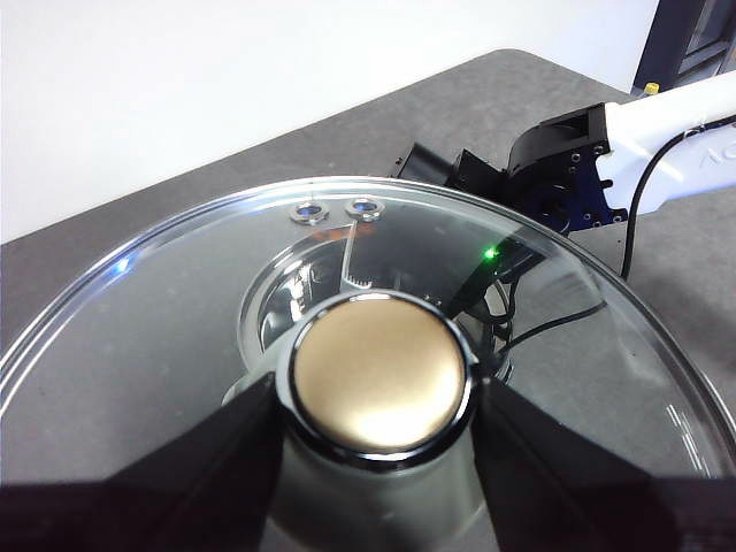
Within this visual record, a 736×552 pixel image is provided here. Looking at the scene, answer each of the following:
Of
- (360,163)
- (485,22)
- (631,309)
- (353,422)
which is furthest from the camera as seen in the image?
(485,22)

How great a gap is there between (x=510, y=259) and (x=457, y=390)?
119 millimetres

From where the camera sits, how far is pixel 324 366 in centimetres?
11.2

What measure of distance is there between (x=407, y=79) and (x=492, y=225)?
858 mm

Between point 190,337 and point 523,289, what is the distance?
5.21 inches

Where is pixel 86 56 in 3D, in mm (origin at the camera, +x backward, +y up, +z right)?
(-647, 272, -358)

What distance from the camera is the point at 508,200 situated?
0.412 m

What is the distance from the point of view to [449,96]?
1028 mm

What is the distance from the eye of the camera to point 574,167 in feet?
1.228

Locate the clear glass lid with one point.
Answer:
(174, 334)

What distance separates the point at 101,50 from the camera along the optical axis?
25.72 inches

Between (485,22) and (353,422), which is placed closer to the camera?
(353,422)

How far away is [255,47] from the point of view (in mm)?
777

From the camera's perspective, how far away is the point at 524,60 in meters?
1.136

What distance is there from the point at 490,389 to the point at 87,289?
0.149m

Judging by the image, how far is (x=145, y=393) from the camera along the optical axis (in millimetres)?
179

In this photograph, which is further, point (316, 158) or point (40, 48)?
point (316, 158)

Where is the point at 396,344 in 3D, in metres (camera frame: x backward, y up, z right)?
(-0.116, -0.015, 0.004)
